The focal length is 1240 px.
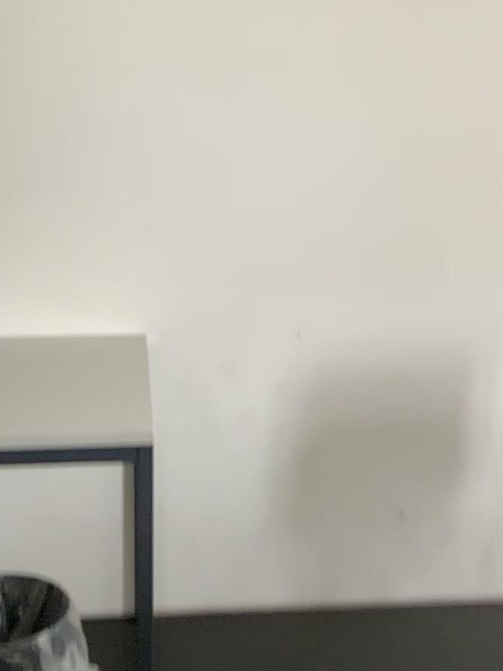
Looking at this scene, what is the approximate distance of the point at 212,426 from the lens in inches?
118

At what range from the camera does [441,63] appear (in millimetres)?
2772

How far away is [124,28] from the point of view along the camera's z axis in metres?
2.68

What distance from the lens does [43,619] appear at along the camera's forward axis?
2.52m

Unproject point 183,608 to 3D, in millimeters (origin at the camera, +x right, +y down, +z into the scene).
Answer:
(-168, 671, 3113)

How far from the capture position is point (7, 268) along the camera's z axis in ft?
9.23

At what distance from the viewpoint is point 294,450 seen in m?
3.03

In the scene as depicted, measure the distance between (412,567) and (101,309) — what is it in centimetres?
103

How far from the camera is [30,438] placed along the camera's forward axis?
2.36 m

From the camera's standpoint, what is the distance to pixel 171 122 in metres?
2.75

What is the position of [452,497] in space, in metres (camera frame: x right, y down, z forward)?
(0.50, 0.40, 3.11)

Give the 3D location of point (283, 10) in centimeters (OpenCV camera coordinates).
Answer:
(7, -71, 270)

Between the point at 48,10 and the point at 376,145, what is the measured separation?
79cm

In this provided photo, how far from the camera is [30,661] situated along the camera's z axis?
2.45 m
